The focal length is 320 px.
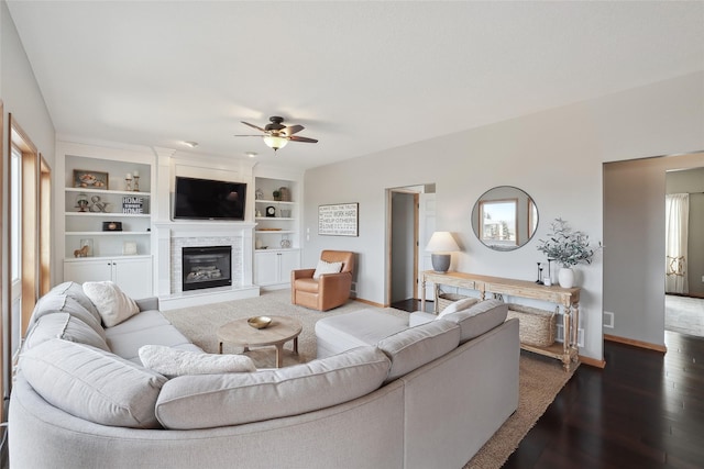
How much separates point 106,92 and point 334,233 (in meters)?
3.91

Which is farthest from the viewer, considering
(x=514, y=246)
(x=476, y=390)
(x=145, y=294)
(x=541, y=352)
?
(x=145, y=294)

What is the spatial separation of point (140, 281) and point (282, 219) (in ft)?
9.21

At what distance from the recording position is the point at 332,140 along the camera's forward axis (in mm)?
4527

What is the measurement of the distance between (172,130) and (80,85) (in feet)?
4.22

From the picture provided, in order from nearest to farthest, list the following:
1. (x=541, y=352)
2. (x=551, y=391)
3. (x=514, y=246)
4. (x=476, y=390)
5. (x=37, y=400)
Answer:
(x=37, y=400) < (x=476, y=390) < (x=551, y=391) < (x=541, y=352) < (x=514, y=246)

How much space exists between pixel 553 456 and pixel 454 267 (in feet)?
8.30

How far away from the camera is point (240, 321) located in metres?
3.13

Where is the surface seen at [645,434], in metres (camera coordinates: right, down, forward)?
(1.88, 1.29, 2.03)

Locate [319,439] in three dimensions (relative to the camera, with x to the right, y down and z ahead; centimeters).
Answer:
(-11, 68, 105)

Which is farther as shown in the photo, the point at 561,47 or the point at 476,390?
the point at 561,47

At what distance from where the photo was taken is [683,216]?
583cm

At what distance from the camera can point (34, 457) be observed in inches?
37.1

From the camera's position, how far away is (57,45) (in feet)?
7.30

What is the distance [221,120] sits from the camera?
3701 mm

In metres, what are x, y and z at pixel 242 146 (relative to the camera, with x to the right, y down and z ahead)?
(-1.72, -1.38, 4.96)

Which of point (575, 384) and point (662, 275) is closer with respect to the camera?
point (575, 384)

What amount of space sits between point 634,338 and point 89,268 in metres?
7.10

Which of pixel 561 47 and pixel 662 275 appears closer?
pixel 561 47

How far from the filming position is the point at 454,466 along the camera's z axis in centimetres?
162

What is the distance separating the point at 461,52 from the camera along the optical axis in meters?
2.27

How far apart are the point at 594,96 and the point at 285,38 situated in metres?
2.90

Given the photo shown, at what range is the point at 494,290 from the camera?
3.37 meters
